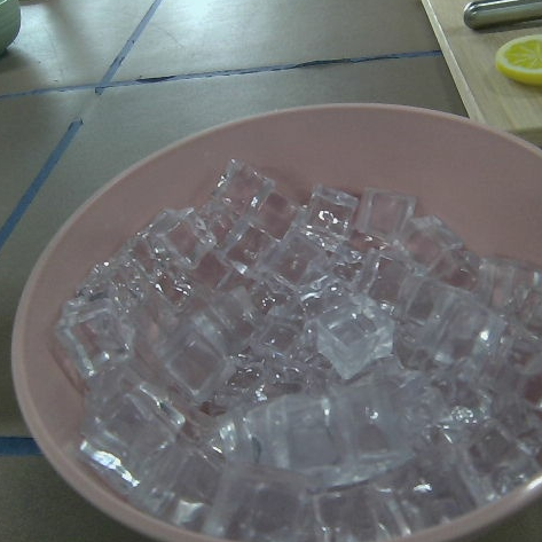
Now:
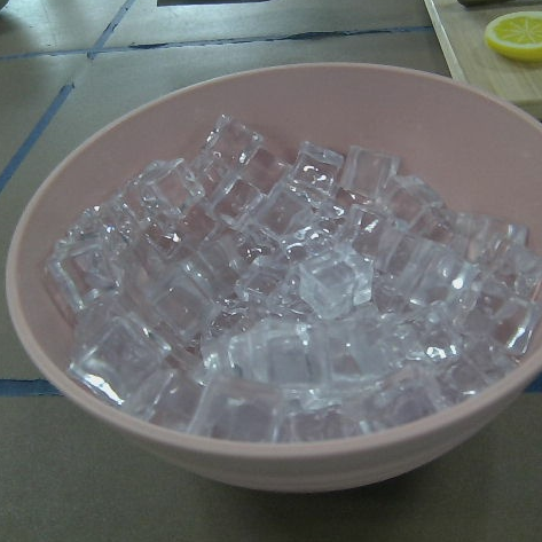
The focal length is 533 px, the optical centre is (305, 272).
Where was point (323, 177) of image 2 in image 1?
[337, 220]
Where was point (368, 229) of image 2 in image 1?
[386, 273]
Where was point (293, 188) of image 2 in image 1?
[307, 233]
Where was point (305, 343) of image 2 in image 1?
[326, 412]
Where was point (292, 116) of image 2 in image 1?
[304, 158]
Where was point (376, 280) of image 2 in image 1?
[397, 330]
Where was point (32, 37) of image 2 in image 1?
[40, 73]
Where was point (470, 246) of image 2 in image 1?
[495, 293]
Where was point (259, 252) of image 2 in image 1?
[274, 302]
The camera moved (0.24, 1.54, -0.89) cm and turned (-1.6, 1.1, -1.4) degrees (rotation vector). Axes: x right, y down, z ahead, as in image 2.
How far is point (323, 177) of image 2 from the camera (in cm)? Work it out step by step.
Match in image 1: (337, 220)
Lens distortion: small
Without the rotation = (337, 220) rotated by (1.6, -1.1, 1.4) degrees = (328, 206)
Shift in y = 206 - 177 = 29 px
Pixels from centre = 206 - 272 = -66 px
Depth = (focal length * move down - pixels from centre * move ahead) / shift = (533 * 1.54 - (-66) * (-0.89)) / 29 = (820.82 - 58.74) / 29 = 762.08 / 29 = 26.3 cm
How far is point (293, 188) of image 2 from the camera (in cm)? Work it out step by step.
Match in image 1: (307, 233)
Lens distortion: small
Without the rotation = (307, 233) rotated by (1.6, -1.1, 1.4) degrees = (298, 218)
Shift in y = 218 - 188 = 30 px
Pixels from centre = 218 - 272 = -54 px
Depth = (focal length * move down - pixels from centre * move ahead) / shift = (533 * 1.54 - (-54) * (-0.89)) / 30 = (820.82 - 48.06) / 30 = 772.76 / 30 = 25.8 cm
